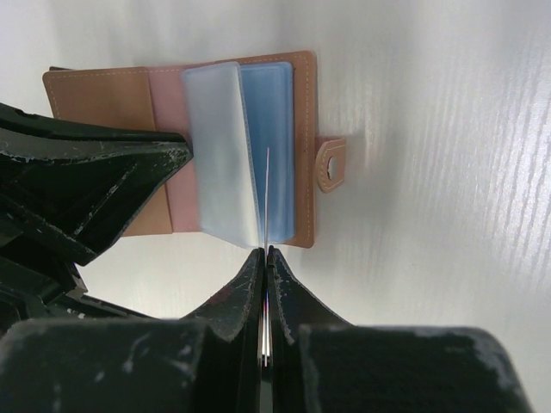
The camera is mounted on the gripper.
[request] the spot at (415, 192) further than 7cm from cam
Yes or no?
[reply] yes
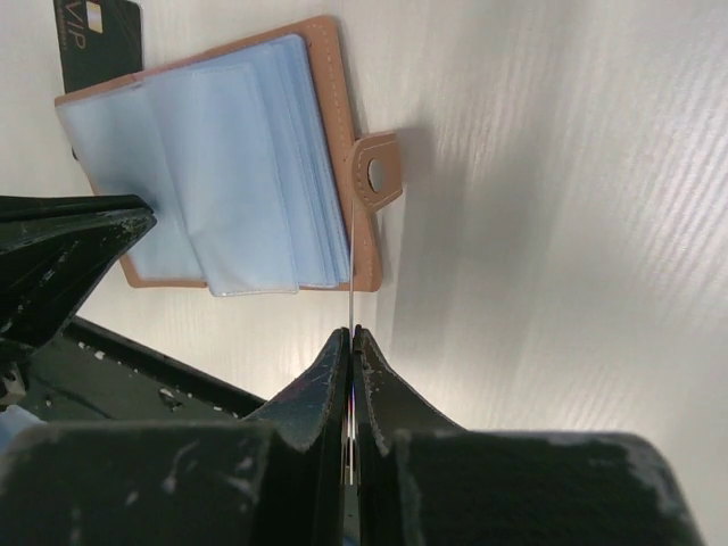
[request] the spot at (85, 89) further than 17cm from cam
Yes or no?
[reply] yes
